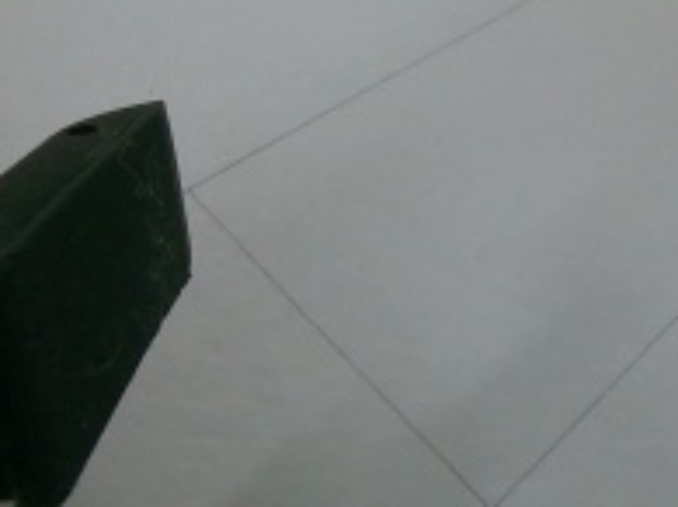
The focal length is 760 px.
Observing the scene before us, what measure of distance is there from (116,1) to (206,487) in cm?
13.1

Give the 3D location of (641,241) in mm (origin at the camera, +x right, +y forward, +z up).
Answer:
(66, 156, 2)

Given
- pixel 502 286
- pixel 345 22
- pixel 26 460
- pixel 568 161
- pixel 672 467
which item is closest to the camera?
pixel 26 460

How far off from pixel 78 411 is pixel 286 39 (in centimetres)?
13.4

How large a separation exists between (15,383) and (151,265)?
0.025 meters

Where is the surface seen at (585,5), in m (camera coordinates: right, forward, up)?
(0.071, 0.205, 0.072)

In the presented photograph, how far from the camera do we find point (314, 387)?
137 mm

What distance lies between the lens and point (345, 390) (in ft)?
0.447

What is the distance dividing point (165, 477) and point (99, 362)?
5.2 centimetres

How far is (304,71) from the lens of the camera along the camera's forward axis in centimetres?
18.6

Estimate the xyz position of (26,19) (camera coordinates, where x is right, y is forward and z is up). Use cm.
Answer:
(-7.5, 19.6, 5.8)

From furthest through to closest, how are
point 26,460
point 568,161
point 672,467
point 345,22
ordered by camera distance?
point 345,22 > point 568,161 > point 672,467 > point 26,460

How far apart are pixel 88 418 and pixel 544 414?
81 millimetres

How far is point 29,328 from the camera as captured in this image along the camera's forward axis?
0.236ft

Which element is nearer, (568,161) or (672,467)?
(672,467)

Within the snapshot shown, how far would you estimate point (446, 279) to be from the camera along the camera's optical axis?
0.150 metres

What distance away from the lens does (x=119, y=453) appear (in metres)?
0.130

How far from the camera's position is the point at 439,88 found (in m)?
0.184

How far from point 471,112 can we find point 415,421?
80 mm

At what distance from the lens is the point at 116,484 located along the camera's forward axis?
0.127 m

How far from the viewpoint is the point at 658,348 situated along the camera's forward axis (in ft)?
0.461

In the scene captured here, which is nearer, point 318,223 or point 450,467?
point 450,467

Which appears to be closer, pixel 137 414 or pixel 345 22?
pixel 137 414
